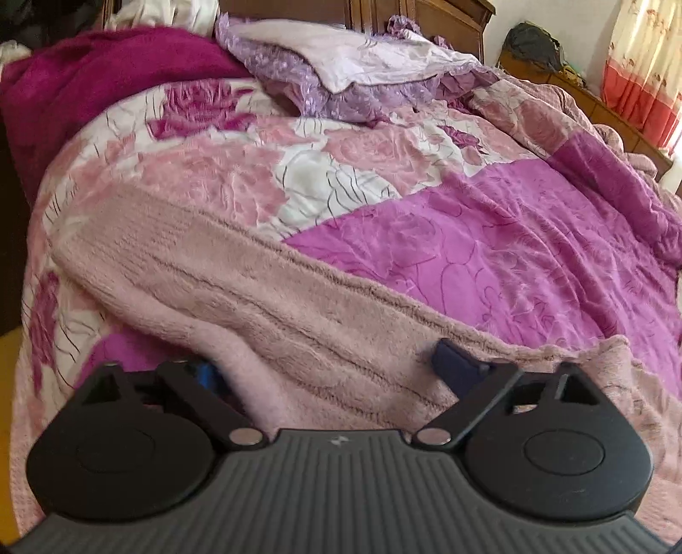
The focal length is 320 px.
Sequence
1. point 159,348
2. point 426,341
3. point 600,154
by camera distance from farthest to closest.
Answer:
point 600,154 → point 426,341 → point 159,348

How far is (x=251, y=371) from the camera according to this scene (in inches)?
4.74

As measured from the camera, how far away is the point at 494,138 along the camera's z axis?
0.512 metres

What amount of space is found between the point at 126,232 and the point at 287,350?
12.6 cm

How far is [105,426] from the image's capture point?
0.168 ft

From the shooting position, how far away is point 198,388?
0.077m

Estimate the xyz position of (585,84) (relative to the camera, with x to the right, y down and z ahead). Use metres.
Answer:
(1.816, -1.362, 1.537)

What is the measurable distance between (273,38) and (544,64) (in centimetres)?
224.7

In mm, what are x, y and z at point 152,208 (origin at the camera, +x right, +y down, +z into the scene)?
(-122, -38, 179)

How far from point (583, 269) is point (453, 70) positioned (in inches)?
19.84

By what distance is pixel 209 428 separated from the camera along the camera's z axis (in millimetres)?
61

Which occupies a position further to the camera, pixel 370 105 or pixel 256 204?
pixel 370 105

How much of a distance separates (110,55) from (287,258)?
0.343 meters

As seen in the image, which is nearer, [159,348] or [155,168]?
[159,348]

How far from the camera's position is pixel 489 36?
1.559 meters

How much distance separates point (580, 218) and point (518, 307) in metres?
0.314

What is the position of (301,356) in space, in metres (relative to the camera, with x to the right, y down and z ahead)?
(-0.017, 0.039, 0.136)

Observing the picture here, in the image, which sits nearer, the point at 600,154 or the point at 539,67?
the point at 600,154

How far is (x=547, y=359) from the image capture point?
16.0 cm

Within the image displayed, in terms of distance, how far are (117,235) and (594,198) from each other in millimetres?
707

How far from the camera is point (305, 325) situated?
14.8 cm

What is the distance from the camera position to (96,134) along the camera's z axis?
0.215m

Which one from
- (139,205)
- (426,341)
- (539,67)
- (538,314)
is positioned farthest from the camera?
(539,67)
